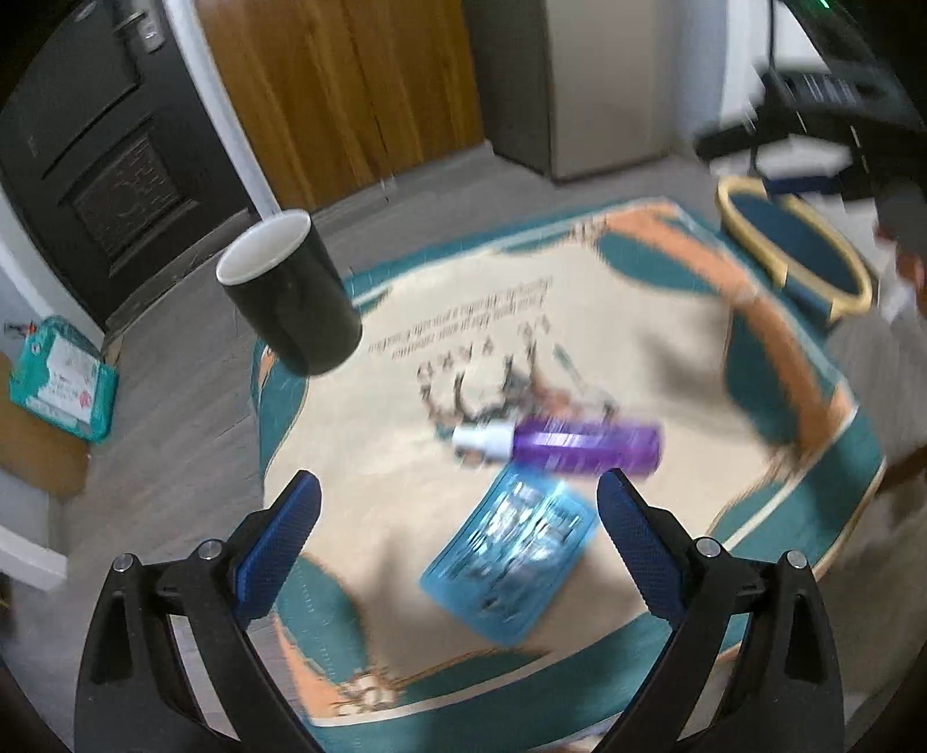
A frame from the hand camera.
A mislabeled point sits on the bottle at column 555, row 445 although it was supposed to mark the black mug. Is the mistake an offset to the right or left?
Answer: right
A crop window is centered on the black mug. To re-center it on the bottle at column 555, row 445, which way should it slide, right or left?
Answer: right
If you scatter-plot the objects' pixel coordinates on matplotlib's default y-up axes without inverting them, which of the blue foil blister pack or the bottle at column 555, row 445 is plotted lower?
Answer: the bottle
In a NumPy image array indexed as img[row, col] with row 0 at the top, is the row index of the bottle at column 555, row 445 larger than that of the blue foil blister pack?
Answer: no
